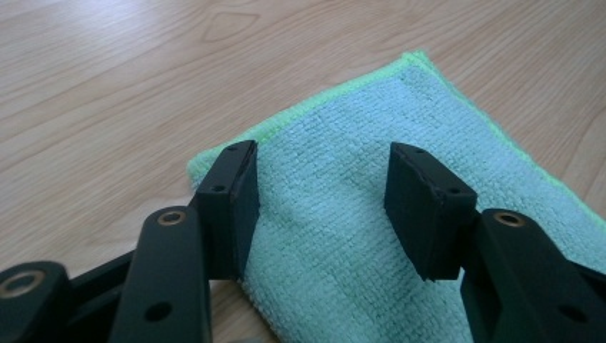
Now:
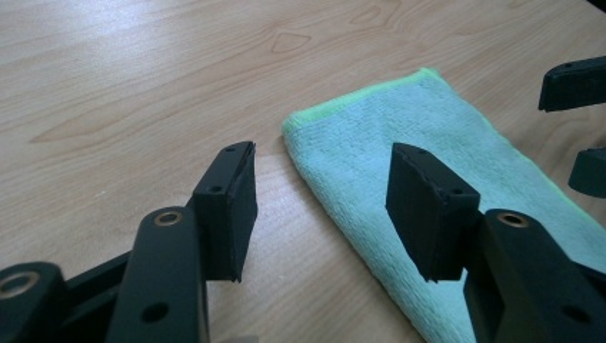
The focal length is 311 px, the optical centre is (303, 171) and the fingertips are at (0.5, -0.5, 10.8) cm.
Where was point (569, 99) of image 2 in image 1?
out of view
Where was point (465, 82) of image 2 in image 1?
[472, 60]
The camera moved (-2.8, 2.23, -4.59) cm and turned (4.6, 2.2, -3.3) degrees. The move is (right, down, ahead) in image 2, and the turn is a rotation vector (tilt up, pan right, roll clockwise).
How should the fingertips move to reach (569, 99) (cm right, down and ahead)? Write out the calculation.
Same point in image 1: out of view, so can't triangulate
Estimated depth ≈ 16.8 cm
Right of the camera ≈ 14.6 cm
Down from the camera ≈ -4.0 cm
From the fingertips = (right, down, depth) - fingertips = (14.6, -4.0, 16.8) - (0.5, -0.5, 10.8) = (14.1, -3.5, 6.0) cm
Would the fingertips close on that exact spot? no
